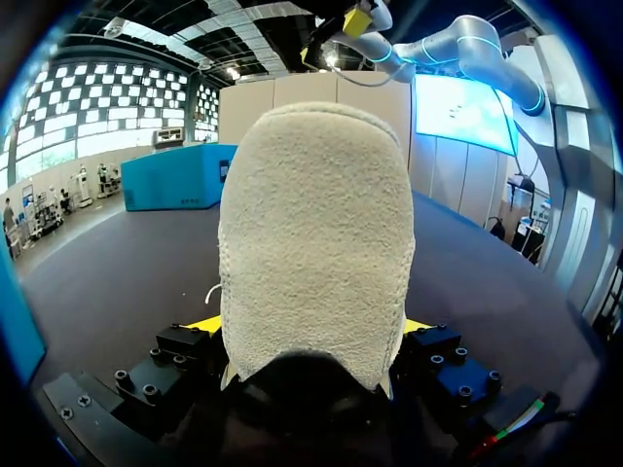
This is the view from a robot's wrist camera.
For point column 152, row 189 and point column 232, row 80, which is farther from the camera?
Point column 232, row 80

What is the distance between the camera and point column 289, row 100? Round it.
2.0m

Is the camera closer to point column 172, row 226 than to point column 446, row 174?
Yes

